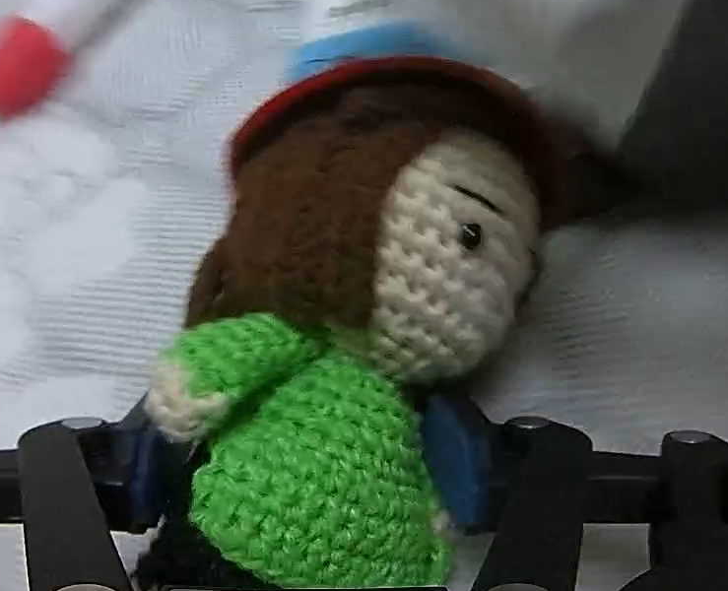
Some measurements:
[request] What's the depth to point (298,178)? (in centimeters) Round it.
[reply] approximately 12 centimeters
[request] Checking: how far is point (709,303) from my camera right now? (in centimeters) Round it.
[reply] approximately 18 centimeters
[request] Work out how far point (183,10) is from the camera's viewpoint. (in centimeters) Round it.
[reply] approximately 29 centimeters
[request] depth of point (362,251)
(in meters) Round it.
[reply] approximately 0.12 meters
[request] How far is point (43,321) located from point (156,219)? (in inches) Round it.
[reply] approximately 2 inches
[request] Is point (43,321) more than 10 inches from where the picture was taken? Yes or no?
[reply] no
